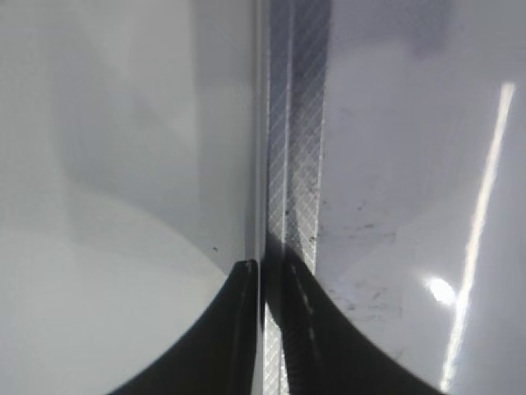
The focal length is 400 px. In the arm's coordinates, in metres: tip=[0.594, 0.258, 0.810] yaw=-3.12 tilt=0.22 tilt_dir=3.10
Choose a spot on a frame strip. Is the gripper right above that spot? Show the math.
Frame strip: at (297, 123)
Where the gripper would land: (270, 289)
Offset right in the picture: about 0.007 m
Offset up in the picture: about 0.050 m
Picture right, in the arm's axes = (cos(yaw), sin(yaw)) = (cos(-3.12), sin(-3.12)) = (-1.000, -0.022)
Picture up, in the arm's axes = (-sin(yaw), cos(yaw)) = (0.022, -1.000)
Move = offset right * picture right + offset up * picture up = 0.007 * (-1.000, -0.022) + 0.050 * (0.022, -1.000) = (-0.006, -0.050) m
Target = tip + move = (0.594, 0.258) + (-0.006, -0.050) = (0.588, 0.208) m
Distance to move = sqrt((-0.006)^2 + (-0.050)^2) = 0.050 m
Lined up (within 0.02 m)? 0.050 >= 0.02, so no
